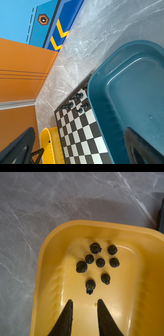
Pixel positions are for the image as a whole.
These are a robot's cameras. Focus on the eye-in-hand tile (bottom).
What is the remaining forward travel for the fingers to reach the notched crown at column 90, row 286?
2 in.
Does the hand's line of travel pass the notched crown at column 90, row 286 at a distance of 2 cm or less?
No.
